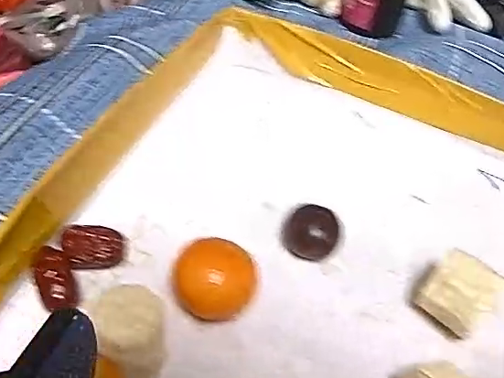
Check whether the round orange mandarins measures more than 0.6 in from side to side.
=> Yes.
